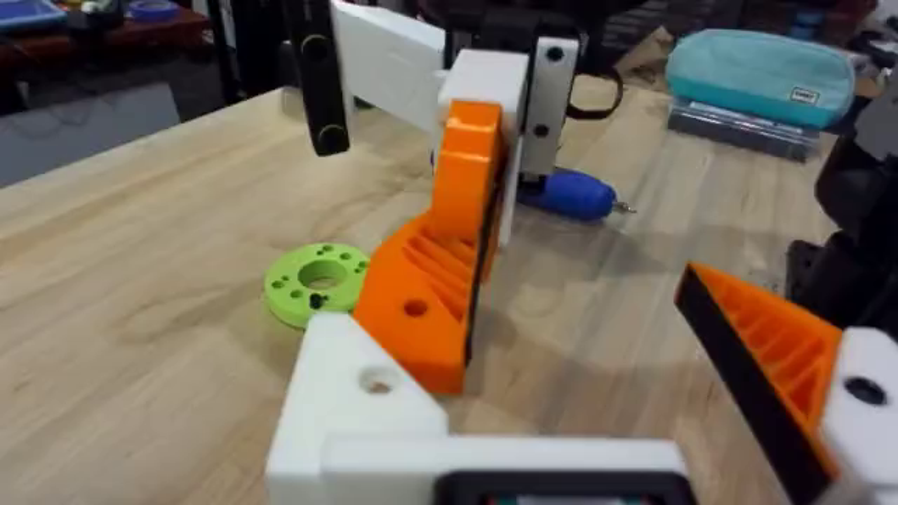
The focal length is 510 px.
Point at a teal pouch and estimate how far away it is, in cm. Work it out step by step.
Pixel: (778, 77)
Opposite edges: (752, 114), (770, 34)
Apparent span = √((770 − 752)² + (114 − 34)²) = 82 px
Real span ≈ 11.4 cm
Depth = focal length × real span / apparent span = 510 × 11.4 / 82 = 70.9 cm
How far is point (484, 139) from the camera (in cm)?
16.2
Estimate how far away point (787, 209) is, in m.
0.590
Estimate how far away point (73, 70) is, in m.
1.315
